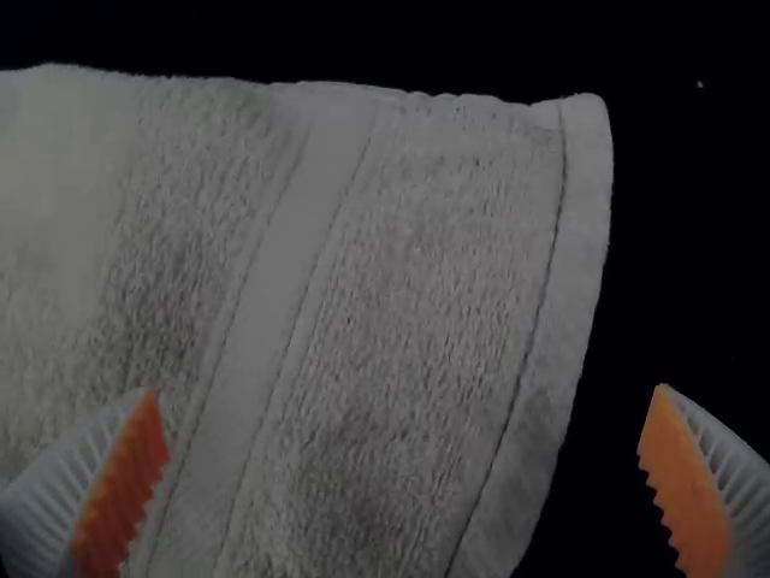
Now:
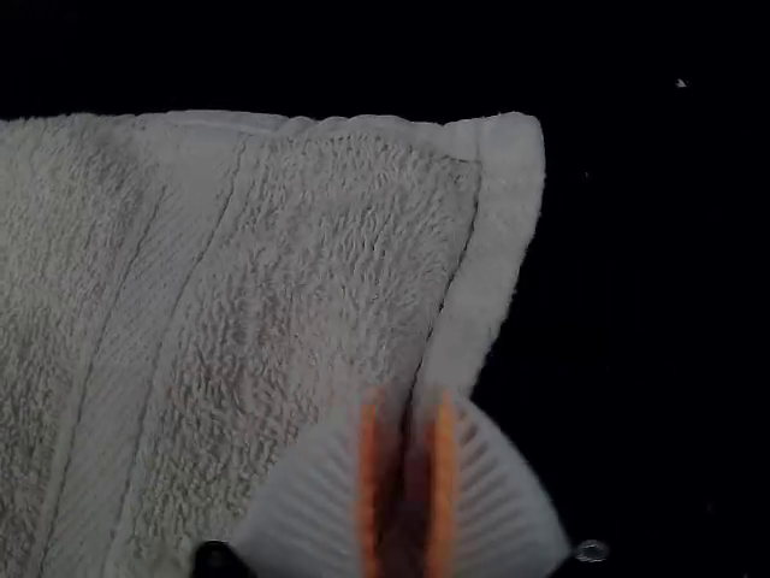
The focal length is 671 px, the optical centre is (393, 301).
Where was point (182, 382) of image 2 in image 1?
[336, 286]
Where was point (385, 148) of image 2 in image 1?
[493, 118]
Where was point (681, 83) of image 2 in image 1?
[700, 84]
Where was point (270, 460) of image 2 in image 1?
[408, 347]
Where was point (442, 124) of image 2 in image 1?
[529, 104]
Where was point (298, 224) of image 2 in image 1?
[425, 173]
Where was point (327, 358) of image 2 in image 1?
[453, 270]
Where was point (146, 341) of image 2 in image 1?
[297, 258]
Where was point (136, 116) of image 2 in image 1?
[271, 85]
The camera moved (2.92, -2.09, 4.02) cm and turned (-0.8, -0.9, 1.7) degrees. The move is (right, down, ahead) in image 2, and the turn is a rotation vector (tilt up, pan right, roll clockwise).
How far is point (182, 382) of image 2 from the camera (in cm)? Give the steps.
Same point in image 1: (336, 286)
Lens distortion: too large to triangulate
Estimated depth: about 12.5 cm
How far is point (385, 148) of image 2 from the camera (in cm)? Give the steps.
Same point in image 1: (493, 118)
Lens distortion: too large to triangulate
Estimated depth: about 13.4 cm
